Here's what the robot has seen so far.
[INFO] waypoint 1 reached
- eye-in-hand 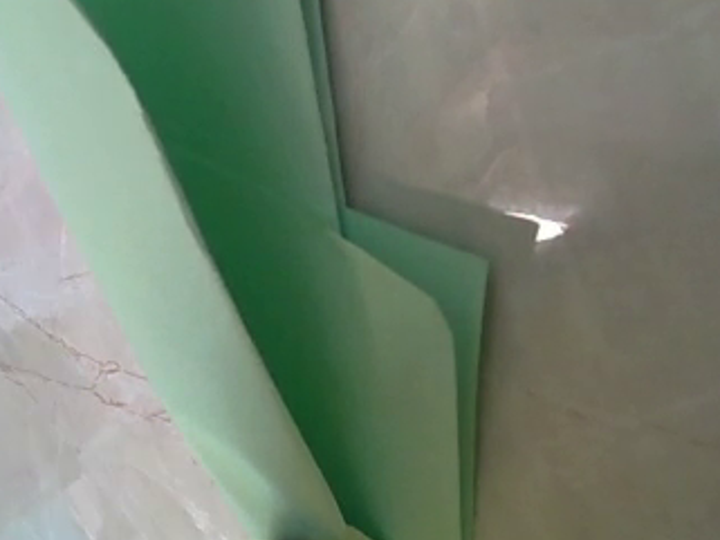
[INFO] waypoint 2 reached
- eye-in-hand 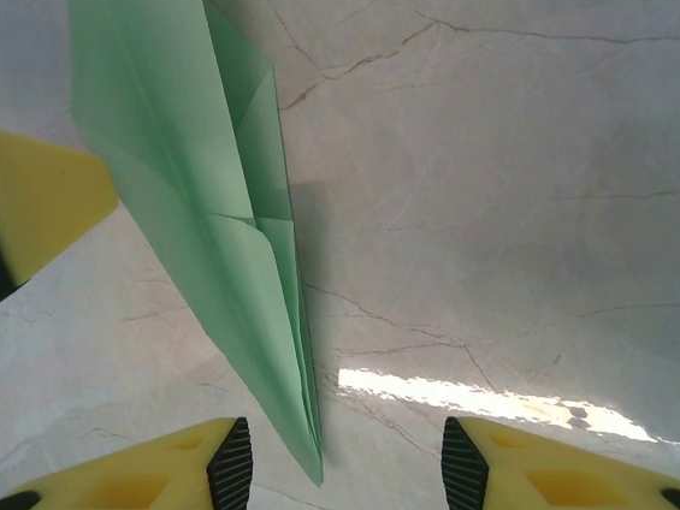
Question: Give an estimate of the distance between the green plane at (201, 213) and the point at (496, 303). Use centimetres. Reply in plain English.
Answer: A string stretched from the green plane at (201, 213) to the point at (496, 303) would measure 10.2 centimetres.

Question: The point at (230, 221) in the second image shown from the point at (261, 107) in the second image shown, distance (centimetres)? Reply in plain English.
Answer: The direct distance between the point at (230, 221) in the second image shown and the point at (261, 107) in the second image shown works out to 3.9 centimetres.

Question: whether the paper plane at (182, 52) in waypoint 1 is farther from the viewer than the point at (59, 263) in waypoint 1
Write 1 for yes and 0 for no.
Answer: 0

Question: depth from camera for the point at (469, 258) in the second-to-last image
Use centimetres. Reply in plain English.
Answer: The point at (469, 258) in the second-to-last image sits 6.2 centimetres from the camera.

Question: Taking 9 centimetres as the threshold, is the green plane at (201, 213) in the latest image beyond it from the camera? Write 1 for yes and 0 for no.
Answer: 1

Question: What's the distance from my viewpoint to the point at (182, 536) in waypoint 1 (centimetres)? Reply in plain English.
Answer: The camera is separated from the point at (182, 536) in waypoint 1 by 11.5 centimetres.

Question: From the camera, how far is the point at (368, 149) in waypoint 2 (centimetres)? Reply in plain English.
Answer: From the lens, the point at (368, 149) in waypoint 2 is about 13.8 centimetres away.

